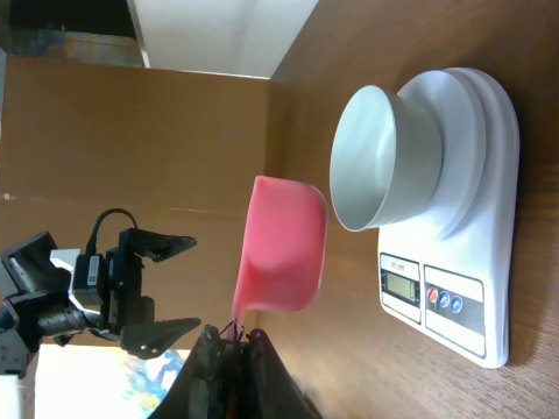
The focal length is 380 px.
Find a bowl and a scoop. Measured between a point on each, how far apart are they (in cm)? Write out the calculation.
Bowl: at (377, 157), depth ≈ 36.4 cm
Scoop: at (278, 247), depth ≈ 10.8 cm
Offset in the image plane ≈ 13.5 cm
Depth offset = 36.4 − 10.8 = 25.6 cm
Distance = √(offset in the image plane² + depth offset²) = √(13.5² + 25.6²) = 28.9 cm
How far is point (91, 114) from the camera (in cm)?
108.0
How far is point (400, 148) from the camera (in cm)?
26.0
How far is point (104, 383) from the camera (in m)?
2.314
